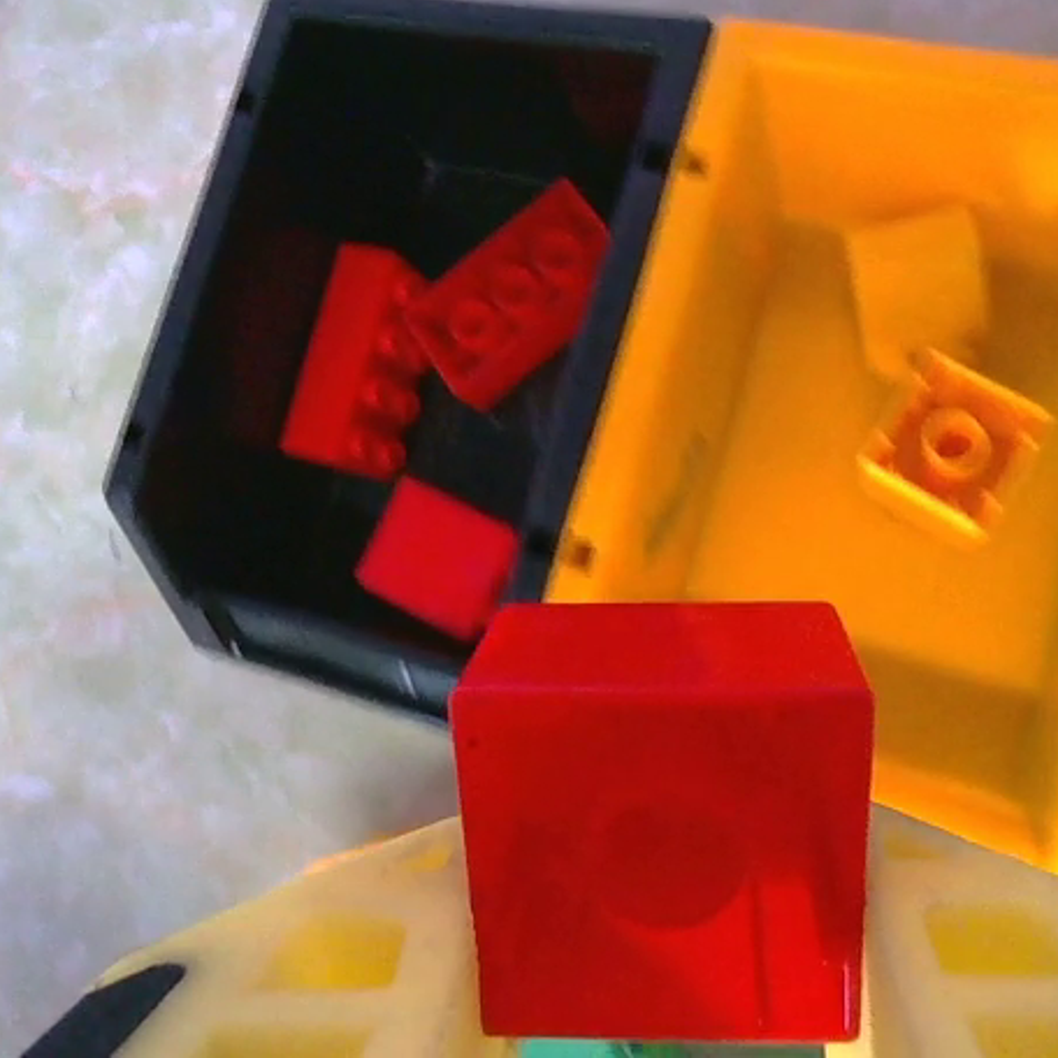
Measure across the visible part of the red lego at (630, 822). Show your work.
Physical size ~ 3.0 cm
Opposite edges: (465, 822), (866, 822)
Apparent size = 866 - 465 = 401 px
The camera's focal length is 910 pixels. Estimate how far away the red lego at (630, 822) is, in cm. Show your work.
Depth = focal length * physical size / apparent size = 910 * 3.0 / 401 = 6.8 cm
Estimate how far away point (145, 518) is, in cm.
22.6
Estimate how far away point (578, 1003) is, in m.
0.070
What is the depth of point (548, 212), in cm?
26.2
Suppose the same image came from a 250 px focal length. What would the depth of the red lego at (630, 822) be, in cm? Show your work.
Depth = focal length * physical size / apparent size = 250 * 3.0 / 401 = 1.9 cm
